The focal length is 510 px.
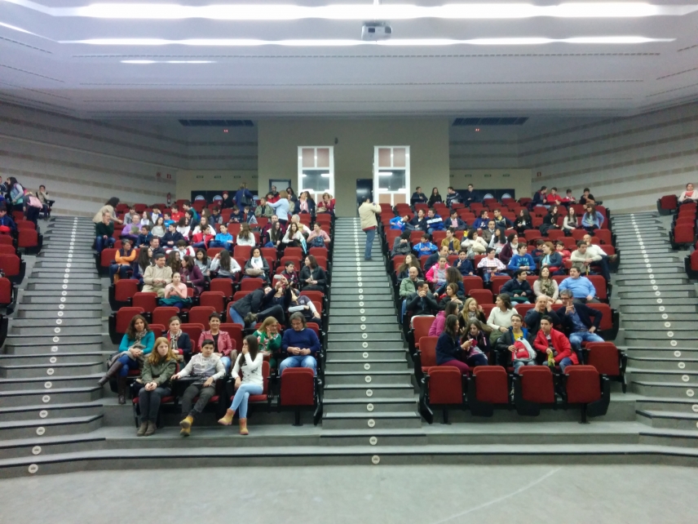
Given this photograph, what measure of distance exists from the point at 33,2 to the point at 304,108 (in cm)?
646

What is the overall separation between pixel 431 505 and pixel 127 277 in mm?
5986

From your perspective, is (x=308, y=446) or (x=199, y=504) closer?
(x=199, y=504)

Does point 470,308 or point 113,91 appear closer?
point 470,308

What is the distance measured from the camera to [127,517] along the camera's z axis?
3912 millimetres

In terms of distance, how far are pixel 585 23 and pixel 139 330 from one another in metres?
7.77

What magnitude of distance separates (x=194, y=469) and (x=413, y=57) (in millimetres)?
7595

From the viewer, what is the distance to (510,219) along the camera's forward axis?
38.0ft

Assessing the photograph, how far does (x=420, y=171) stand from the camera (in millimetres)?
15289

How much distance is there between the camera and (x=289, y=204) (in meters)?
11.6

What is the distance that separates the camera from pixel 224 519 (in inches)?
152

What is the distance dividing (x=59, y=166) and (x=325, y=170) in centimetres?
700

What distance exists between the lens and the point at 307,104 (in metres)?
12.3

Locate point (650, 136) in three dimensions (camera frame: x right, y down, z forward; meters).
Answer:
(7.85, -3.26, 13.30)

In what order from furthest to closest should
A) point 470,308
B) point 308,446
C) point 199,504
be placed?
point 470,308, point 308,446, point 199,504

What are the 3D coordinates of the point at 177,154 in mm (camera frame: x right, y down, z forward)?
(-5536, -3459, 16469)

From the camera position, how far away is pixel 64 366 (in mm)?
6375

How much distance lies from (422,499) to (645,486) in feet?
6.46

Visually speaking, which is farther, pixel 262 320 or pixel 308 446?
pixel 262 320

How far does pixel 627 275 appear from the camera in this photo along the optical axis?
29.2 ft

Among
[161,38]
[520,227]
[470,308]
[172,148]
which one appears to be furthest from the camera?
[172,148]

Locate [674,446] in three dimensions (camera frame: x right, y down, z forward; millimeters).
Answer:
(3332, 1881, 5223)

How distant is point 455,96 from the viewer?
459 inches
